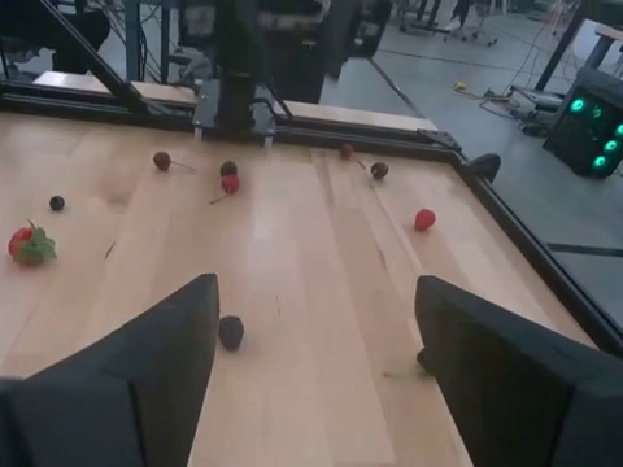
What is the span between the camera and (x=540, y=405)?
0.07 m

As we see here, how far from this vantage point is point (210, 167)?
0.56 metres

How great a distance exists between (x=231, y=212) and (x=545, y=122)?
3809 mm

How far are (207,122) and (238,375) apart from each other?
0.42m

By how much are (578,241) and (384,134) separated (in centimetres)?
210.4

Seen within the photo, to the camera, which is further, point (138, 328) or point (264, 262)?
point (264, 262)

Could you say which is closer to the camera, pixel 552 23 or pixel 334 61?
pixel 334 61

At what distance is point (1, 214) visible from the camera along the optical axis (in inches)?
15.92

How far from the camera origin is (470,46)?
511.1cm

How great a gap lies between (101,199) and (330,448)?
14.02 inches

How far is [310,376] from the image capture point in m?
0.34

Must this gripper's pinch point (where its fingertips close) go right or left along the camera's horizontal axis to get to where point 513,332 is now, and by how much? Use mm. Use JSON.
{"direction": "right", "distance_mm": 36}

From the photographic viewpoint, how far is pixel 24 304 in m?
0.33

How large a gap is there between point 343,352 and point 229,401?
109mm

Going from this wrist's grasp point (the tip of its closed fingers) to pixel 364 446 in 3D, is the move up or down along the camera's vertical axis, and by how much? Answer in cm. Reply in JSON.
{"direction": "down", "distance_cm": 13.3}

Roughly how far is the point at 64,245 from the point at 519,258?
1.704ft

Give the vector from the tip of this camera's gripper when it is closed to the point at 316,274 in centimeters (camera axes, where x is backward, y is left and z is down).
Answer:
(-32.8, -0.4, 2.4)

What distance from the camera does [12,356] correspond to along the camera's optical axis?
11.35 inches

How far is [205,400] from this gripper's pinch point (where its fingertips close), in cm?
23.0

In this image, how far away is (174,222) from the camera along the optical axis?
0.46 meters

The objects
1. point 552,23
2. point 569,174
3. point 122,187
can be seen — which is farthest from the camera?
point 552,23

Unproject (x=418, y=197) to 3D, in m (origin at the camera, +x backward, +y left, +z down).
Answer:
(-0.614, -0.150, -0.051)

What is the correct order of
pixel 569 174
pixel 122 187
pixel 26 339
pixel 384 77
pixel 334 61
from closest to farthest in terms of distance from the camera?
1. pixel 26 339
2. pixel 334 61
3. pixel 122 187
4. pixel 569 174
5. pixel 384 77

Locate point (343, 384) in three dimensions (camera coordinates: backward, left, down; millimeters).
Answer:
(-339, -24, 121)

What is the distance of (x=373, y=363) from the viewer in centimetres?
36.3

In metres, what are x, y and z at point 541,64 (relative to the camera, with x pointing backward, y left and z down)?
(-4.360, -2.271, -1.682)

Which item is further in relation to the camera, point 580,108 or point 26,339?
point 580,108
